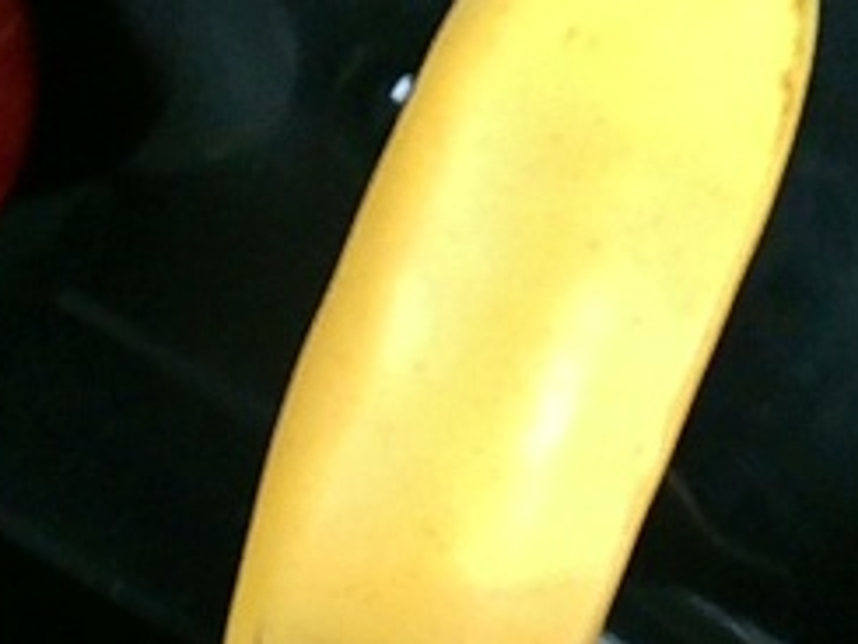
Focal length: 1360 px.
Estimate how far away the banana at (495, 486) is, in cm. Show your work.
Actual size ≈ 3.6 cm
Edges: (276, 423), (636, 527)
Apparent size = √((636 - 276)² + (527 - 423)²) = 375 px
Distance = focal length × actual size / apparent size = 1360 × 3.6 / 375 = 13.1 cm
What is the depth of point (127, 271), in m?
0.23
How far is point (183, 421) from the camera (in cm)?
23.9
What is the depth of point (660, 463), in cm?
13.1
